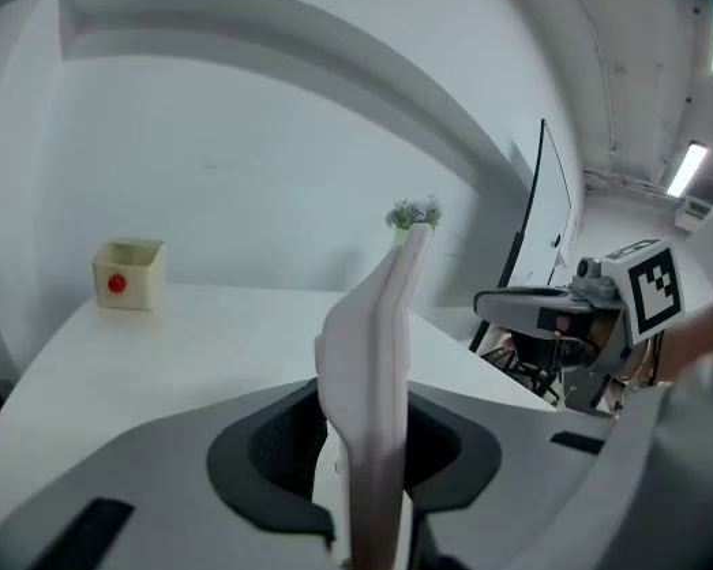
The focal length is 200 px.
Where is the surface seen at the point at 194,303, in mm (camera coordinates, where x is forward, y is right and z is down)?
(348, -326, 41)

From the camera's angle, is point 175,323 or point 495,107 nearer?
point 175,323

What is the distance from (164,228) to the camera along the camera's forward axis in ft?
1.320

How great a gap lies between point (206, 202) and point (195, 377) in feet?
1.450

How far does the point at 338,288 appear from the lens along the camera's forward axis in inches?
29.38

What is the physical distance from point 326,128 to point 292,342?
586 millimetres

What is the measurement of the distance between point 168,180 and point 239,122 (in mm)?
237

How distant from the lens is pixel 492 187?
1010 mm

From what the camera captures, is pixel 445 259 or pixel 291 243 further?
pixel 445 259

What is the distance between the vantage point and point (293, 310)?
18.15 inches

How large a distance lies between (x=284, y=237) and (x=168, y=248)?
0.330 m

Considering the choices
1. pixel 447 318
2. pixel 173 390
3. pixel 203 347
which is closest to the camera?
pixel 173 390

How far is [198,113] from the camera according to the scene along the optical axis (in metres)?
0.334

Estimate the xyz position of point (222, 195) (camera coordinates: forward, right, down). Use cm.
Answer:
(45.2, -35.0, -23.3)

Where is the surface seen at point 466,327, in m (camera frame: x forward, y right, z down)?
(1.475, 0.849, 0.336)

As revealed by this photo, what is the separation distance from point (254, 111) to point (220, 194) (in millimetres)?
242

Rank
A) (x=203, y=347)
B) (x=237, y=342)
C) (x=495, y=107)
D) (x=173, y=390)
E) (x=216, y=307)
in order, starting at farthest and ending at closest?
(x=495, y=107)
(x=216, y=307)
(x=237, y=342)
(x=203, y=347)
(x=173, y=390)

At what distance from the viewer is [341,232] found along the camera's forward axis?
66.5 cm

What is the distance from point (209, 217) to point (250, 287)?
0.234 m

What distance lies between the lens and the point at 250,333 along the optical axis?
33.8cm

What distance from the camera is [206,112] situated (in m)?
0.343

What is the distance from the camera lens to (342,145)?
552mm

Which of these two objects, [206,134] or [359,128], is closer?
[206,134]
